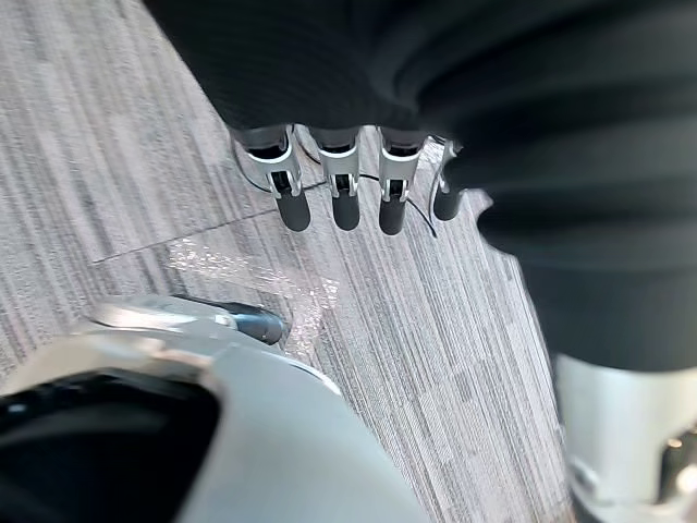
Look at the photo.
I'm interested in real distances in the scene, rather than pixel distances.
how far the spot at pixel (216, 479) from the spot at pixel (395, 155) approximately 13.1 cm
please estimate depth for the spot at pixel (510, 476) approximately 72.9 cm
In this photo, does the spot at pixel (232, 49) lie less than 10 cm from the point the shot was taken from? yes
